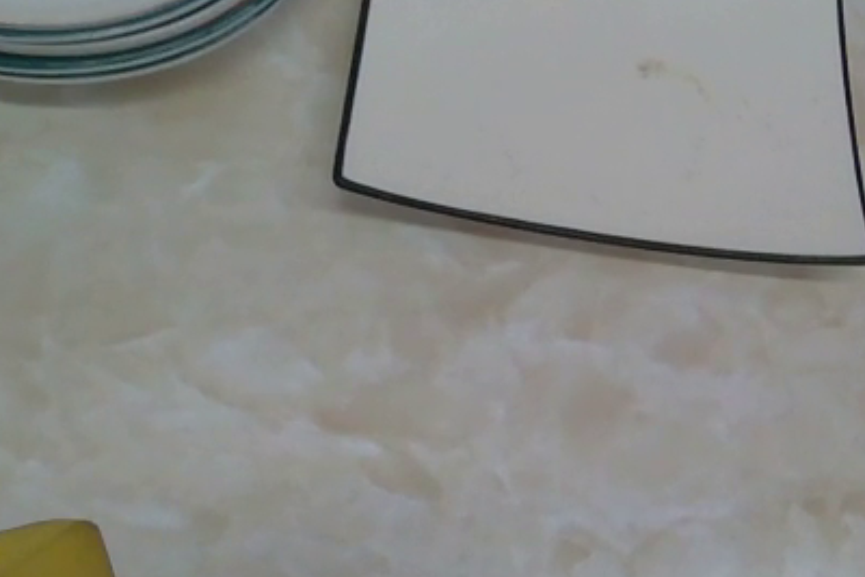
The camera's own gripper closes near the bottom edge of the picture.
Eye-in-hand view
**Checking alignment with the plain square plate at pixel (602,42): does the arm go left or right?**
right

**Question for the scene: gripper goes 0.2 metres ahead in its facing direction — is the plain square plate at pixel (602,42) still beyond it?**
yes

